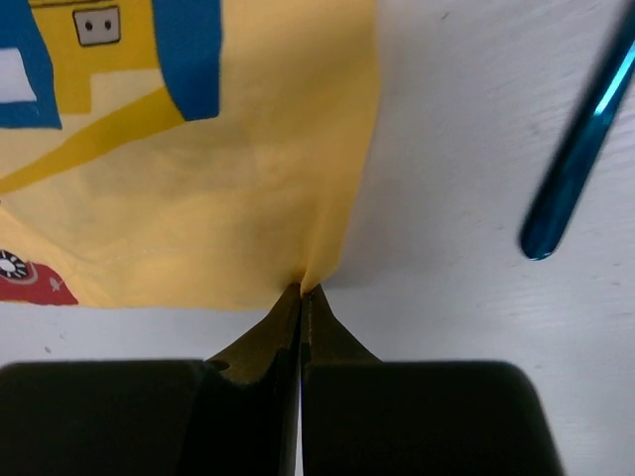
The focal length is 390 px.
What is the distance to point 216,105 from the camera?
4.47 inches

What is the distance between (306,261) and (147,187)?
6.2cm

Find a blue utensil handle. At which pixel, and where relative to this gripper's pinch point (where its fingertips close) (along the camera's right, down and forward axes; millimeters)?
(580, 149), offset (73, -43, -48)

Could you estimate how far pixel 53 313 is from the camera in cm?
20.6

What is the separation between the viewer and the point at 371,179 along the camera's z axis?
0.122 meters

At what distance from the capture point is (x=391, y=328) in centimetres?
16.1

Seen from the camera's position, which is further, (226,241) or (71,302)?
(71,302)

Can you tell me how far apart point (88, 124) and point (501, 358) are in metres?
0.175

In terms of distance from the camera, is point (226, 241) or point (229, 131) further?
point (226, 241)

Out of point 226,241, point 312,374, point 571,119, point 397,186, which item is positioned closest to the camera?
point 312,374

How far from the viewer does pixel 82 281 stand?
0.584ft

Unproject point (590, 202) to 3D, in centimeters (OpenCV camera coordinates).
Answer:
(7.9, -1.1, 11.2)

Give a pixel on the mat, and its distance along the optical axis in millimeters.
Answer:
(199, 198), 136 millimeters

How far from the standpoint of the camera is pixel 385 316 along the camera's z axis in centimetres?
15.7

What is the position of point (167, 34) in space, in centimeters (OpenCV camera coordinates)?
(-4.0, -5.5, 10.3)

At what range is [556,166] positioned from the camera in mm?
108

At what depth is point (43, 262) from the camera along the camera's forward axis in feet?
0.571

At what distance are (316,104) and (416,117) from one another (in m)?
0.028

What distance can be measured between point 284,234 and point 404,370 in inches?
4.29
